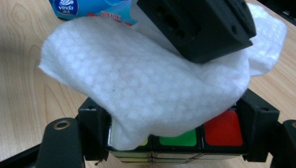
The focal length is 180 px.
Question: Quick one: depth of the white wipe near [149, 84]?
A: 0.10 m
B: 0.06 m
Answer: B

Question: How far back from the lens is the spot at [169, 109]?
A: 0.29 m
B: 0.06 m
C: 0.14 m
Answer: B

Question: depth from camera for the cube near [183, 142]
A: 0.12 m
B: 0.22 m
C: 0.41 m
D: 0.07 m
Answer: D

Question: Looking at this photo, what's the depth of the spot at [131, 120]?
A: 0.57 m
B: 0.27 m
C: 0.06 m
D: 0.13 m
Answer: C

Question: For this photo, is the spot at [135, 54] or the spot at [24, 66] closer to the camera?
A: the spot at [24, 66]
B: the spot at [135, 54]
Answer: B

